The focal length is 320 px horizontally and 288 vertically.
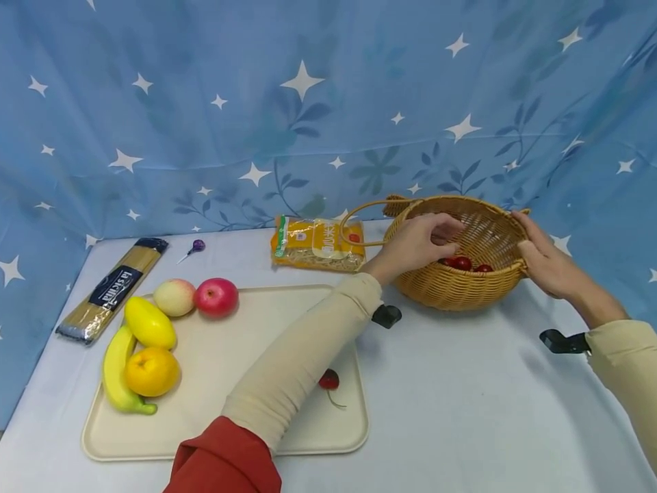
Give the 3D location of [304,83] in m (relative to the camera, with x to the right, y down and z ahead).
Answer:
(-0.035, -0.262, 0.465)

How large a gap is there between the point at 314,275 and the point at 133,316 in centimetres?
34.5

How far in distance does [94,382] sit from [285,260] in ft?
1.363

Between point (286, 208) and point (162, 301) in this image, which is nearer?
point (162, 301)

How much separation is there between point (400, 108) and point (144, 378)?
60.7 cm

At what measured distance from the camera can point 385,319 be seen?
0.448 meters

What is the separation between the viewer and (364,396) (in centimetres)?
50.8

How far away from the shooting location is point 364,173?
64.6 cm

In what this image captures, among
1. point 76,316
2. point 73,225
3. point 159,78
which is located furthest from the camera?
point 73,225

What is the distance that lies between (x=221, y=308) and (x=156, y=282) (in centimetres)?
18.8

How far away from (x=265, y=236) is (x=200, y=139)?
29.9cm

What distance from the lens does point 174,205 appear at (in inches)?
25.59

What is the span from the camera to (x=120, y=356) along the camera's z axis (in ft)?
1.590

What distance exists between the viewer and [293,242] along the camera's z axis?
678 mm

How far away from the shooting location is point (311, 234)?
0.690 meters

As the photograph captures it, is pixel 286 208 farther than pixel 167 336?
Yes

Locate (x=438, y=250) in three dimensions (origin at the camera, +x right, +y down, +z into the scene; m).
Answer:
(0.151, 0.006, 0.479)

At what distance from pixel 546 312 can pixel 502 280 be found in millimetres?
171

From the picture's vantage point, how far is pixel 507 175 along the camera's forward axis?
703 millimetres

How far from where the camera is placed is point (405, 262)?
0.453 meters

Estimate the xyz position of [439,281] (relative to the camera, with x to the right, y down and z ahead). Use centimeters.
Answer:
(17.0, 6.0, 53.1)

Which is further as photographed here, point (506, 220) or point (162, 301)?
point (506, 220)

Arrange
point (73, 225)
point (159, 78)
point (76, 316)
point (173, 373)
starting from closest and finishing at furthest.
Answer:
1. point (159, 78)
2. point (173, 373)
3. point (76, 316)
4. point (73, 225)
